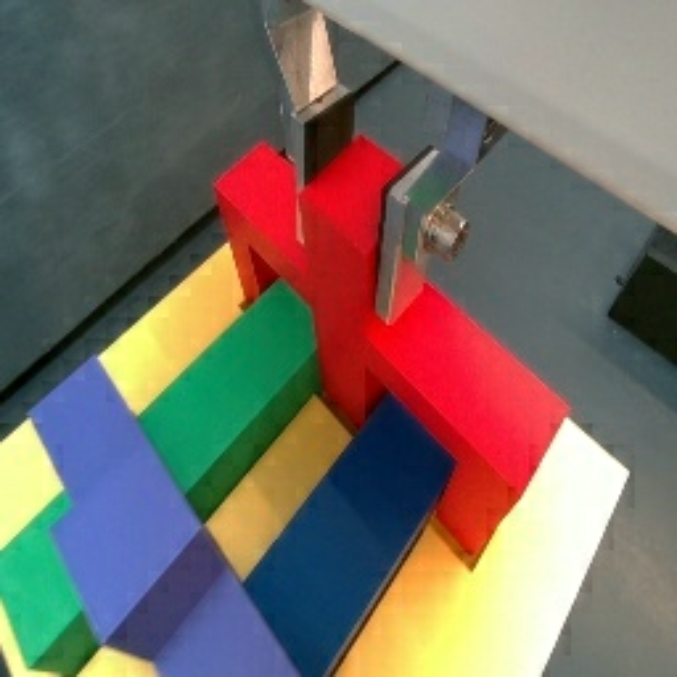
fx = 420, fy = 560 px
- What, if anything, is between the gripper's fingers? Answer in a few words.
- Upright part of a red block
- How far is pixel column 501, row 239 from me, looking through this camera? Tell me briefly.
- Roughly 33 centimeters.
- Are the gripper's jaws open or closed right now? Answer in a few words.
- Partly open, around a block
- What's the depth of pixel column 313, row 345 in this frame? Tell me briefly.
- 19 centimeters or so.
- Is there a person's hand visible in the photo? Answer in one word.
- No
